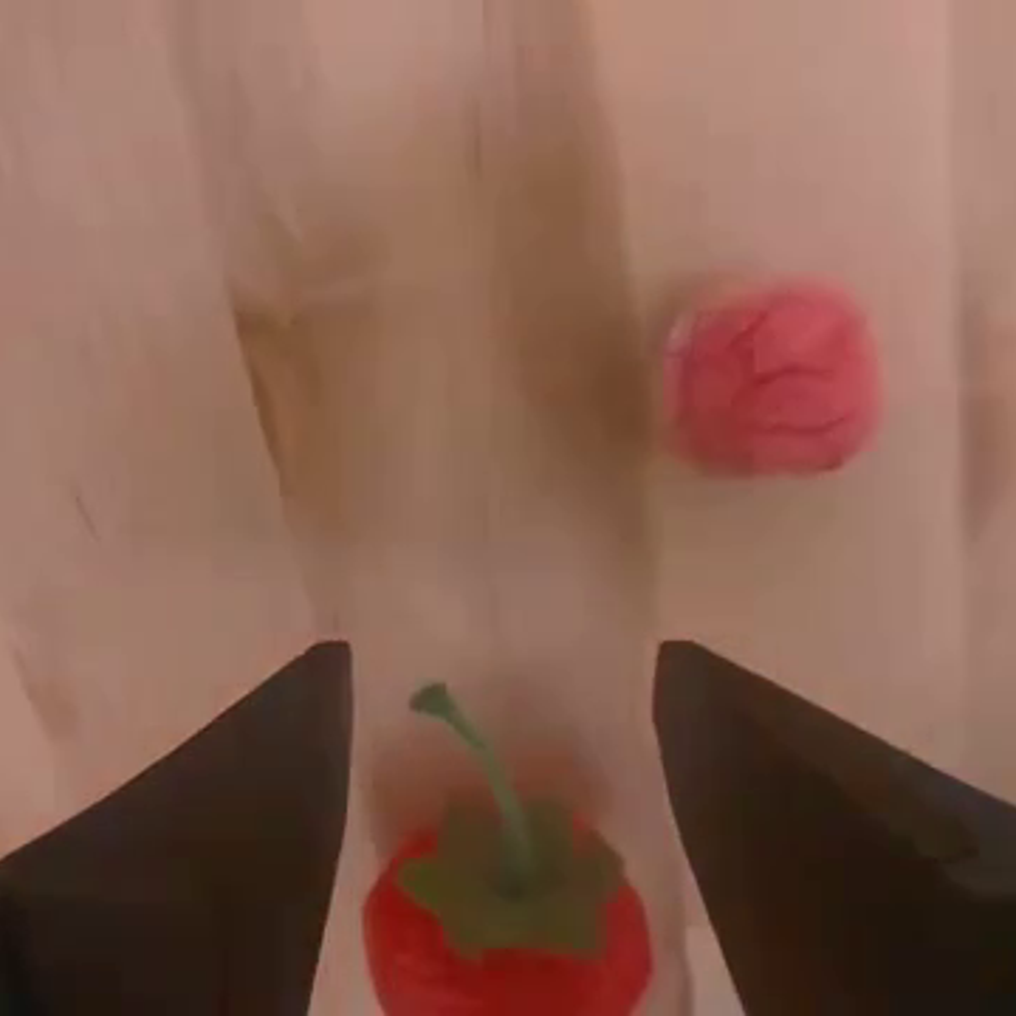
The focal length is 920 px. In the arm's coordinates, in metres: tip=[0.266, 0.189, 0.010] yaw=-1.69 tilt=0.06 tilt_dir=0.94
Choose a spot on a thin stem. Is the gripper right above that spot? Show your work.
Thin stem: pixel (433, 704)
Spot straight below the gripper: (512, 595)
Gap right in the picture ≈ -0.011 m
Gap up in the picture ≈ -0.017 m
Picture right, in the arm's axes = (cos(yaw), sin(yaw)) = (cos(-1.69), sin(-1.69)) = (-0.119, -0.993)
Picture up, in the arm's axes = (-sin(yaw), cos(yaw)) = (0.993, -0.119)
Move = gap right * picture right + gap up * picture up = -0.011 * (-0.119, -0.993) + (-0.017) * (0.993, -0.119) = (-0.016, 0.013) m
Target = tip + move = (0.266, 0.189) + (-0.016, 0.013) = (0.250, 0.202) m
Distance to move = sqrt((-0.016)^2 + 0.013^2) = 0.021 m
Lined up (within 0.02 m)? 0.021 >= 0.02, so no
